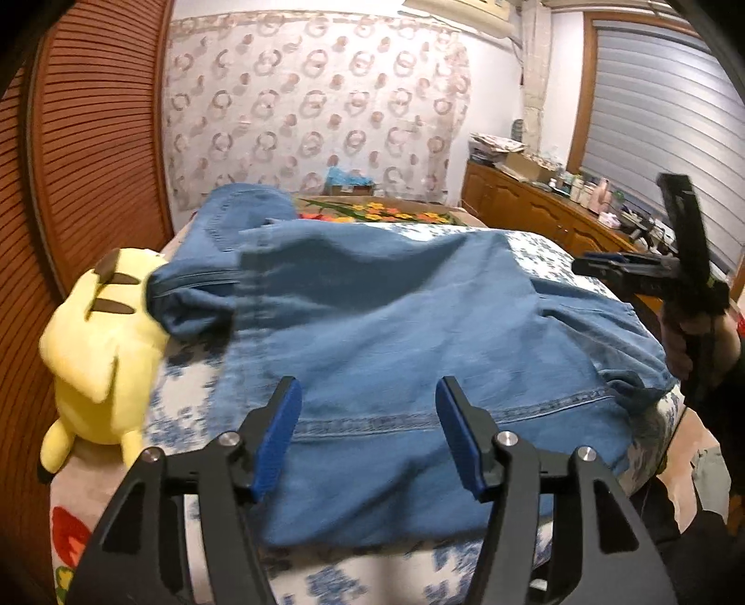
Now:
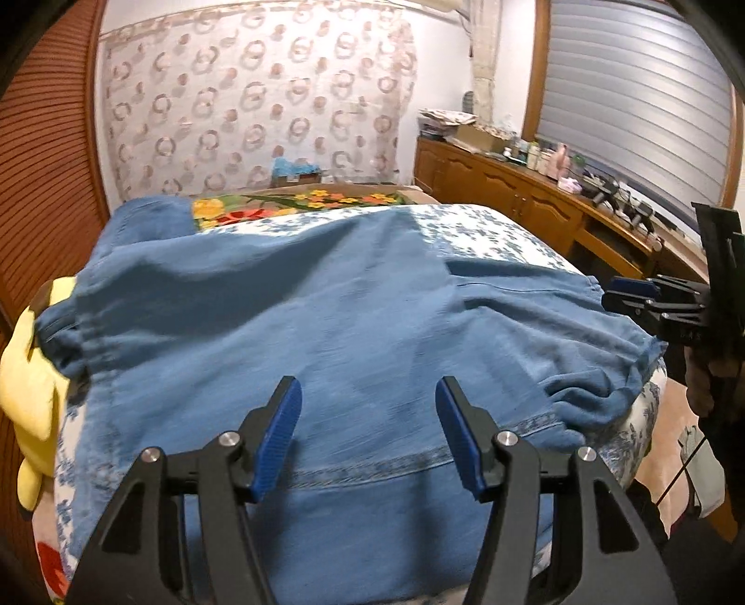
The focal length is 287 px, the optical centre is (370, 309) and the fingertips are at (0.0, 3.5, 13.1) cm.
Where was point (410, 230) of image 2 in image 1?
[506, 249]
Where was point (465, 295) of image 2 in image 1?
[543, 305]
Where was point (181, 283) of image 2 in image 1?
[349, 260]
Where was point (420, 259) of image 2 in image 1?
[513, 274]
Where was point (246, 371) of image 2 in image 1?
[395, 340]
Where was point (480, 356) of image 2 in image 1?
[558, 348]
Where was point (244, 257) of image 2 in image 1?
[397, 249]
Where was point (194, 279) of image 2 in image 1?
[360, 260]
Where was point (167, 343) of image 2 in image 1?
[322, 311]
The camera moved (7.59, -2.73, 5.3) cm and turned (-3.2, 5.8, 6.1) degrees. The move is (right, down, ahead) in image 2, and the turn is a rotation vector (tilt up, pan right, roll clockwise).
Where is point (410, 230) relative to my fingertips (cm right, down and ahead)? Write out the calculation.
In image 1: (506, 249)
Lens distortion: too large to triangulate
Depth ≈ 24.6 cm
Right of the camera ≈ 3.5 cm
Down from the camera ≈ -7.0 cm
From the fingertips = (right, down, depth) − fingertips = (3.5, -7.0, 24.6) − (0.0, 3.5, 13.1) = (3.5, -10.5, 11.5) cm
Between the fingers? no
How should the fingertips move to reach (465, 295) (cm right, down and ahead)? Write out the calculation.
In image 1: (543, 305)
Lens distortion: too large to triangulate
Depth ≈ 26.2 cm
Right of the camera ≈ 9.0 cm
Down from the camera ≈ -1.3 cm
From the fingertips = (right, down, depth) − fingertips = (9.0, -1.3, 26.2) − (0.0, 3.5, 13.1) = (9.0, -4.8, 13.1) cm
Between the fingers? no
